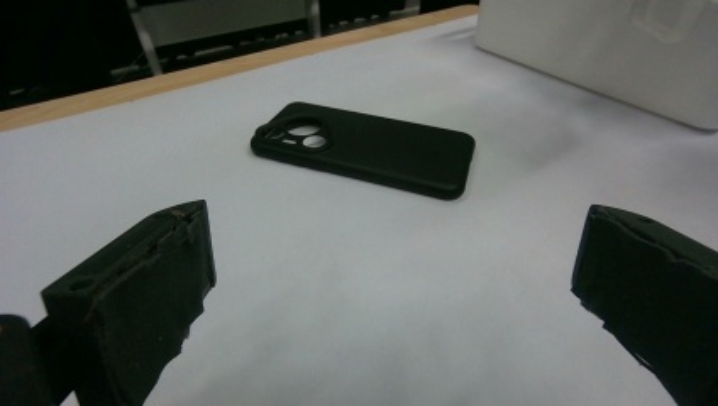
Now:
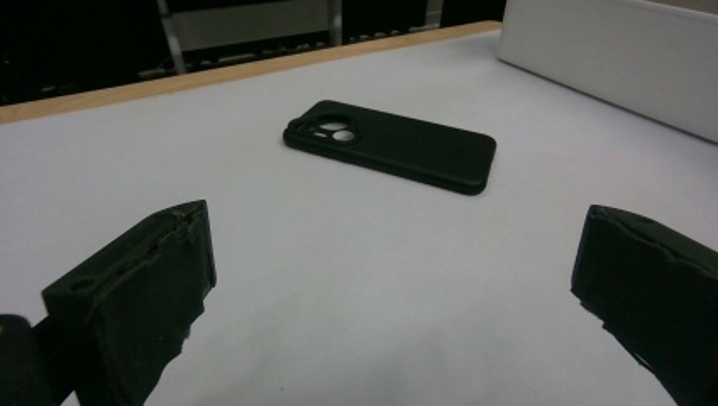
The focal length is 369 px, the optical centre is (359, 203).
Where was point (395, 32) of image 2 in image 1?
[375, 18]
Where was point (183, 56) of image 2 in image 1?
[157, 52]
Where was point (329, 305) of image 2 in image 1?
[300, 334]
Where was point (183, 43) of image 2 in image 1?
[156, 38]
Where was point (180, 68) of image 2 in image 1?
[154, 65]
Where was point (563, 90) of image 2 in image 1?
[543, 78]
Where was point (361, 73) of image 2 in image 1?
[334, 69]
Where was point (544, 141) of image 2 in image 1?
[525, 135]
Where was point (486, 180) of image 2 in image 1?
[465, 183]
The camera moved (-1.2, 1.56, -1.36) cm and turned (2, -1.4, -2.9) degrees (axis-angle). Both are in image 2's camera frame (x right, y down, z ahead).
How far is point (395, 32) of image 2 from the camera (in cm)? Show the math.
In image 1: (375, 18)
Lens distortion: small
With the camera's turn undone = (375, 18) rotated by (-2, 1.4, 2.9) degrees = (393, 35)
Parallax in y = 35 - 32 = 3 px, too small to triangulate
Estimated depth ≈ 252.0 cm
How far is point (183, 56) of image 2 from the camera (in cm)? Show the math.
In image 1: (157, 52)
Lens distortion: small
With the camera's turn undone = (157, 52) rotated by (-2, 1.4, 2.9) degrees = (179, 59)
Parallax in x = 179 - 183 = -4 px, too small to triangulate
Estimated depth ≈ 156.5 cm
